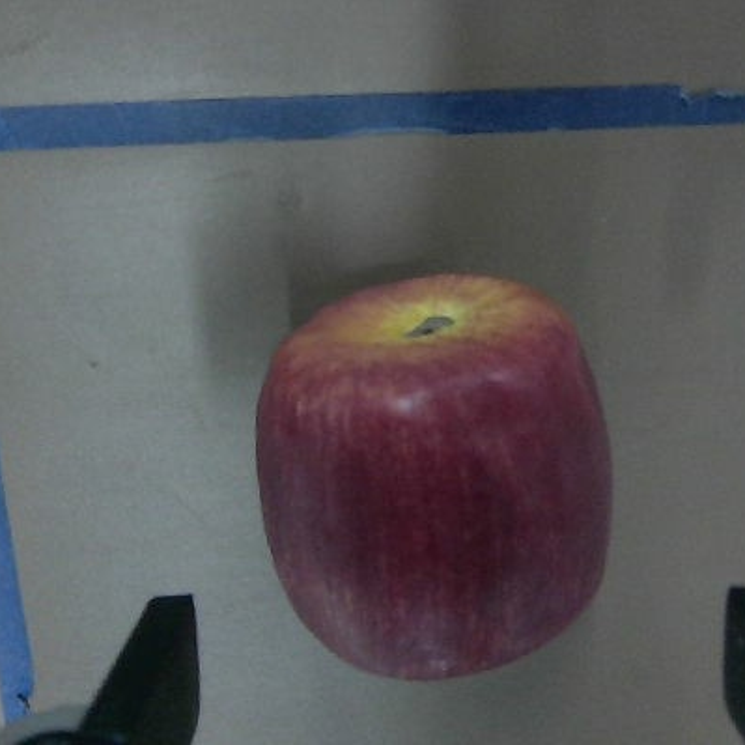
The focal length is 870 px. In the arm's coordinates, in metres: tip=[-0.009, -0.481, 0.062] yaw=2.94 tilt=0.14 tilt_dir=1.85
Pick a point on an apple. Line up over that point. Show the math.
Apple: pixel (434, 456)
Spot straight below the gripper: (454, 610)
Offset right in the picture ≈ -0.004 m
Offset up in the picture ≈ 0.031 m
Picture right, in the arm's axes = (cos(yaw), sin(yaw)) = (cos(2.94), sin(2.94)) = (-0.980, 0.200)
Picture up, in the arm's axes = (-sin(yaw), cos(yaw)) = (-0.200, -0.980)
Move = offset right × picture right + offset up × picture up = -0.004 × (-0.980, 0.200) + 0.031 × (-0.200, -0.980) = (-0.002, -0.031) m
Target = tip + move = (-0.009, -0.481) + (-0.002, -0.031) = (-0.011, -0.512) m
Length of the move = √((-0.002)² + (-0.031)²) = 0.031 m
Lined up to begin with (within 0.02 m)? 0.031 ≥ 0.02, so no
